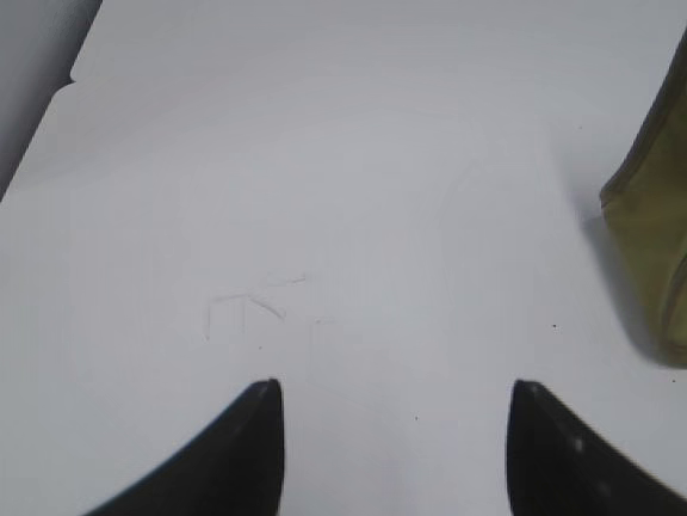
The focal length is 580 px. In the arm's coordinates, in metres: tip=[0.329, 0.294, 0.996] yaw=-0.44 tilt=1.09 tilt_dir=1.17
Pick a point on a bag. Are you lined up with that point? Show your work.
Bag: at (682, 208)
Going straight down, the gripper lands: below the picture
Gap right in the picture ≈ 0.139 m
Gap up in the picture ≈ 0.165 m
Picture right, in the arm's axes = (cos(yaw), sin(yaw)) = (cos(-0.44), sin(-0.44)) = (0.905, -0.426)
Picture up, in the arm's axes = (-sin(yaw), cos(yaw)) = (0.426, 0.905)
Move = gap right × picture right + gap up × picture up = 0.139 × (0.905, -0.426) + 0.165 × (0.426, 0.905) = (0.196, 0.090) m
Goal = tip + move = (0.329, 0.294) + (0.196, 0.090) = (0.525, 0.384) m
Distance to move = √(0.196² + 0.090²) = 0.216 m
Lined up (within 0.02 m)? 0.216 ≥ 0.02, so no
